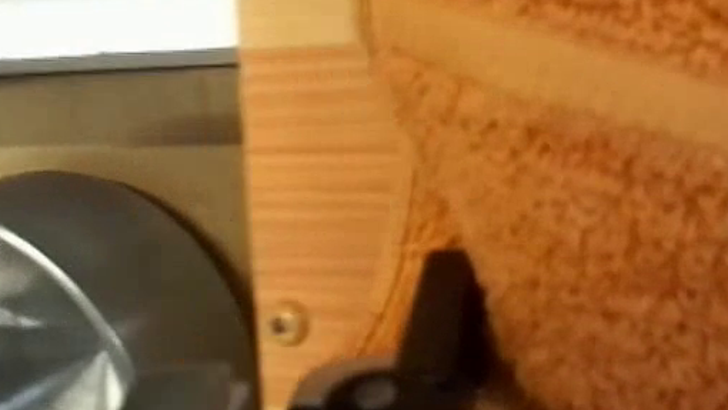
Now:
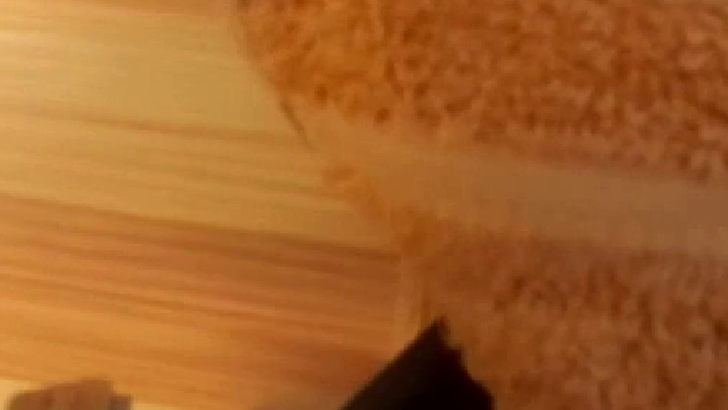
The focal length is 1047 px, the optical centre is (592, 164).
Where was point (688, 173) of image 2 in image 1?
moved
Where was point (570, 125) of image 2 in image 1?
moved
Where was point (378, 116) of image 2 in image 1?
moved
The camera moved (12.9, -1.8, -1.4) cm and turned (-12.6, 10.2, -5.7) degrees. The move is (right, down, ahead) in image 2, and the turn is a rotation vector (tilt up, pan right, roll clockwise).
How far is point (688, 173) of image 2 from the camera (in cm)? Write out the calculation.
Same point in image 1: it moved, so can't triangulate
Depth ~ 12.0 cm
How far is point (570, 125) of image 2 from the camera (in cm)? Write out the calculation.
Same point in image 1: it moved, so can't triangulate
Depth ~ 12.0 cm
